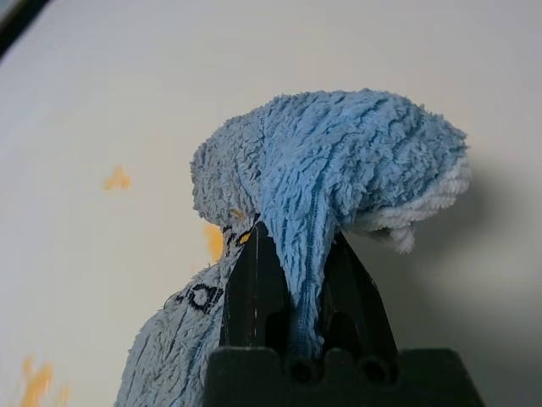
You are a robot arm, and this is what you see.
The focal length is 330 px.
Could you tell me how far apart the spot at 292,189 and the spot at 373,201 really are? 28 mm
How far into the scene is the spot at 264,253, counting from the camera? 94 mm
I want to know how far the blue-grey rag seen at 338,153 is from the camera. Answer "missing" if you can't see it. 97 mm
